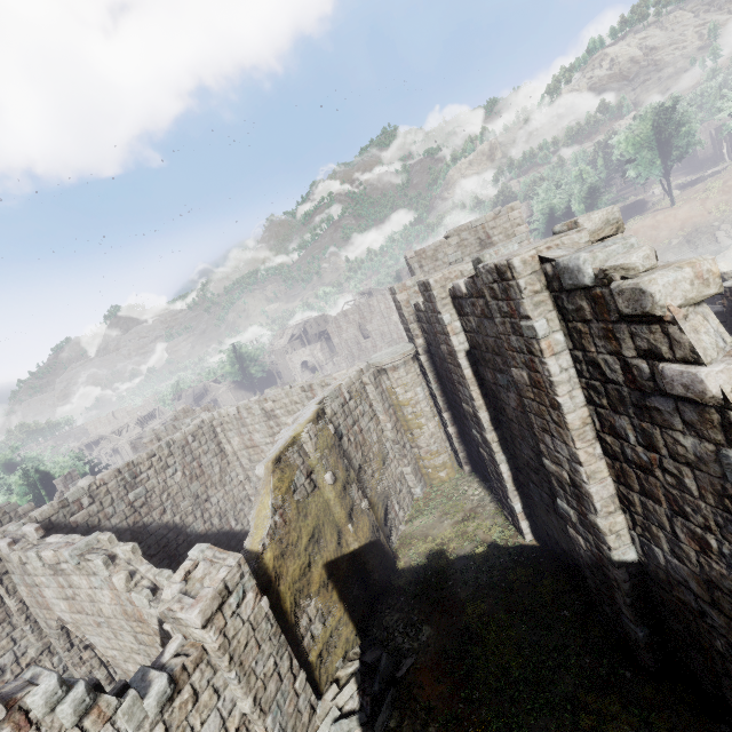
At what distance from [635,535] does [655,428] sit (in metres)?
2.64

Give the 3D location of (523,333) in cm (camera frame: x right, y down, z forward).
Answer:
(263, -55, 612)

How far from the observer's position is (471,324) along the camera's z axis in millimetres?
9211

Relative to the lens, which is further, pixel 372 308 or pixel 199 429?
pixel 372 308

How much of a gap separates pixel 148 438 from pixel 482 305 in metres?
21.8

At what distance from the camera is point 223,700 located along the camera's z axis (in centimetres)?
696

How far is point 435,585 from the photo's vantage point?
11.1m

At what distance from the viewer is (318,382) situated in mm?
16266

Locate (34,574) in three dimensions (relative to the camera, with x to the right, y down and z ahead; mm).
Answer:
(-9506, 5993, 10508)

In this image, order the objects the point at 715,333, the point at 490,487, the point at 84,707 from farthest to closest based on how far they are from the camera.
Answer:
the point at 490,487 > the point at 84,707 > the point at 715,333

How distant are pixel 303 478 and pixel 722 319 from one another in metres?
15.1

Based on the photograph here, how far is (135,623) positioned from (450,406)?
1210cm

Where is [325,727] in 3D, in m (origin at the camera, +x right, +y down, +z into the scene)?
(-0.91, 8.11, 8.20)

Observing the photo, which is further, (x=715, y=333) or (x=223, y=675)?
(x=223, y=675)

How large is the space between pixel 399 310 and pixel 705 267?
11729 mm

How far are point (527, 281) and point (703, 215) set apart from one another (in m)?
55.1

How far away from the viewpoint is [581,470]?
6.16 meters

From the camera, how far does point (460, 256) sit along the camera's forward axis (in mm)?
19984

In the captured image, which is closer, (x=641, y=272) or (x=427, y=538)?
(x=641, y=272)

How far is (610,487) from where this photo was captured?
242 inches

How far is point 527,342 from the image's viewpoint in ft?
20.0

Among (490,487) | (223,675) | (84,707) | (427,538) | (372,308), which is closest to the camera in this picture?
(84,707)

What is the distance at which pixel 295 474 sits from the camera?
10133mm
